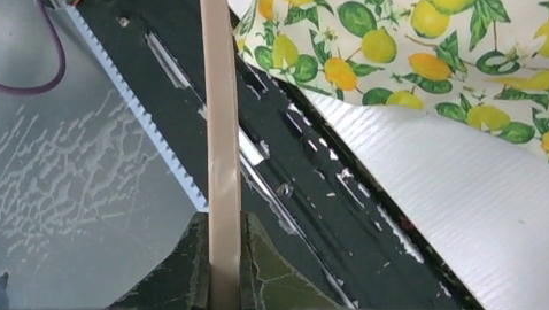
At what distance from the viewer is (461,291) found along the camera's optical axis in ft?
1.085

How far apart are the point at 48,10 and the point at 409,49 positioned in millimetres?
427

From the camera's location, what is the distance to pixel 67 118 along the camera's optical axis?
0.512 metres

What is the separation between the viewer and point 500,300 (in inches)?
12.41

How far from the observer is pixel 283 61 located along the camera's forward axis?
12.75 inches

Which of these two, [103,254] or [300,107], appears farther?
[103,254]

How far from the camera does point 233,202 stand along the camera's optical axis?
109 millimetres

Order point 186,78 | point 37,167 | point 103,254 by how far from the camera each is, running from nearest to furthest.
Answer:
point 186,78, point 103,254, point 37,167

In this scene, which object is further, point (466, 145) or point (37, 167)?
point (37, 167)

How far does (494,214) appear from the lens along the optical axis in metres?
0.318

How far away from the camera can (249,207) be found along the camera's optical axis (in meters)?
0.398

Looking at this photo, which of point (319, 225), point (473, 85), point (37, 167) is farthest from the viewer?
point (37, 167)

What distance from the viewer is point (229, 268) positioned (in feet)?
0.318

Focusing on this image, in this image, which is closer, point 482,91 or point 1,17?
point 482,91

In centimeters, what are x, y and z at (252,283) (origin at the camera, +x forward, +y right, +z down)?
(9.0, -0.4, 2.3)

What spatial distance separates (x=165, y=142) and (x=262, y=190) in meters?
0.109

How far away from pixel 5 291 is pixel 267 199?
0.391 metres

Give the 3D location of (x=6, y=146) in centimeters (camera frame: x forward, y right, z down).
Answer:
(56.9, -32.2, -1.0)

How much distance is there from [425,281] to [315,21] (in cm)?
18.4

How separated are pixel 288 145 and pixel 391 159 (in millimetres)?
79

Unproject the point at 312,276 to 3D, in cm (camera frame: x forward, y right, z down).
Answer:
(37.1, 2.8, 9.0)

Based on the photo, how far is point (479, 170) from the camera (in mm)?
322

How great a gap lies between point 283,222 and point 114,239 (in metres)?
0.192
